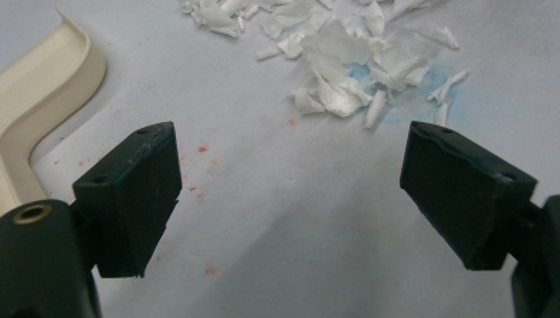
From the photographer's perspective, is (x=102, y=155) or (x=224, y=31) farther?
(x=224, y=31)

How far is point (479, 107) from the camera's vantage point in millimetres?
132

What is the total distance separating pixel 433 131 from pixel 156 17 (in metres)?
0.208

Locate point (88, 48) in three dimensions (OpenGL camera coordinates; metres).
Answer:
(-0.115, 0.066, -0.182)

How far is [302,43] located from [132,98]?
0.346 ft

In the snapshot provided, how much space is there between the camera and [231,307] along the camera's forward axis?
112mm

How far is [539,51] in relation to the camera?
13.9 cm

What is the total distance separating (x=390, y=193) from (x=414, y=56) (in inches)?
2.37

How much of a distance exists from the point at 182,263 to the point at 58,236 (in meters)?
0.069

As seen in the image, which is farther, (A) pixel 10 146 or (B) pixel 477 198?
(A) pixel 10 146

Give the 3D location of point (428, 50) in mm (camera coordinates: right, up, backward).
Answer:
(67, 49, -139)

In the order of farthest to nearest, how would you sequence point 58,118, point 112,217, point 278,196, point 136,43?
point 136,43, point 58,118, point 278,196, point 112,217

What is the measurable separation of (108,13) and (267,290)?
0.793 feet

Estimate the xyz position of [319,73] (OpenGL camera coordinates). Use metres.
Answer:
(0.019, 0.040, -0.146)

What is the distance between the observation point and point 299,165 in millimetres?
135

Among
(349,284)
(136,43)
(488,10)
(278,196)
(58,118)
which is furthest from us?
(136,43)

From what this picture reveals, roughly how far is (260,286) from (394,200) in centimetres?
6.0

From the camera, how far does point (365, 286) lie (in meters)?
0.107

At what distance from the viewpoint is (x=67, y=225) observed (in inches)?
2.51

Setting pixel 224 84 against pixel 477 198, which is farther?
pixel 224 84

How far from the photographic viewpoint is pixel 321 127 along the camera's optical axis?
0.143 m

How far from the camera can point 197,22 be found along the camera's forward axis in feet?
0.672

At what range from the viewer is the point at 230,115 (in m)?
0.158
